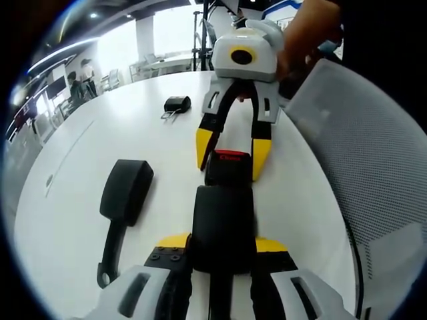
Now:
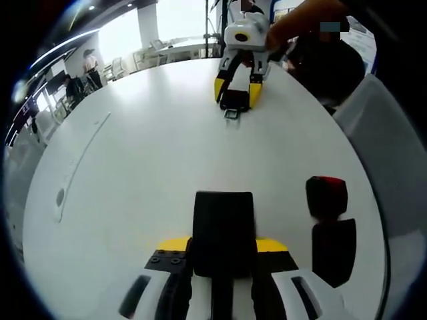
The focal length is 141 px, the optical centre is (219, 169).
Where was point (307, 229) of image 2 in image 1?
hidden
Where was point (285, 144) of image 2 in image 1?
hidden
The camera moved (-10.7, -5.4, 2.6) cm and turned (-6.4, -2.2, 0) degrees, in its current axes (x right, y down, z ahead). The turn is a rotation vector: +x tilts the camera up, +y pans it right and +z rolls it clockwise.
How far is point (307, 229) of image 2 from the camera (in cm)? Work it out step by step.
In image 1: hidden, so can't triangulate
Depth: about 12.7 cm
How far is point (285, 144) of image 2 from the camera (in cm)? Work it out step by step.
In image 1: hidden, so can't triangulate
Depth: about 19.3 cm
